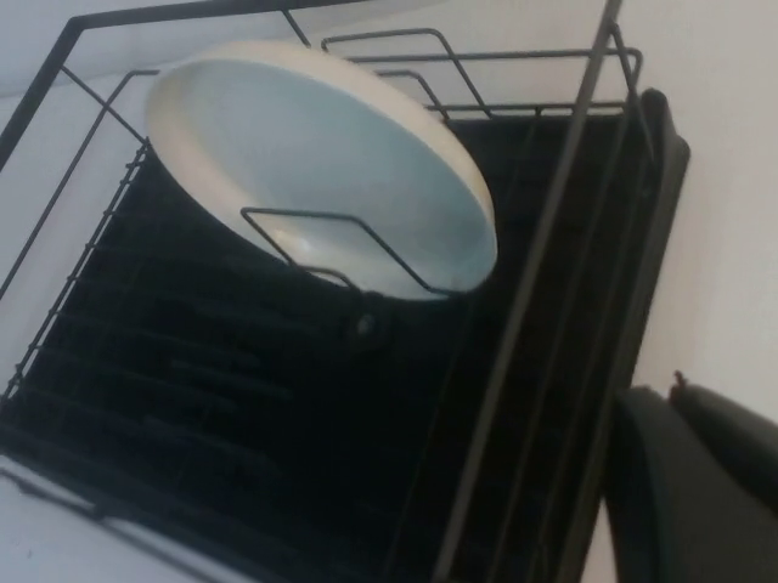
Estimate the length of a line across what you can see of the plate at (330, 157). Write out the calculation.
Real size ≈ 17.6 cm
Opposite edges: (148, 93), (495, 232)
Size in pixels = √((495 − 148)² + (232 − 93)²) = 374 px
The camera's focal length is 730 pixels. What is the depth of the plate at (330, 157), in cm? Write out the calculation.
Depth = focal length × real size / size in pixels = 730 × 17.6 / 374 = 34.4 cm
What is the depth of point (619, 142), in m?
0.409
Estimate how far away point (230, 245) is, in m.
0.527
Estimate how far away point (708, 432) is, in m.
0.096
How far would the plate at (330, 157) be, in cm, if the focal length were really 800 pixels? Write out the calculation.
Depth = focal length × real size / size in pixels = 800 × 17.6 / 374 = 37.6 cm
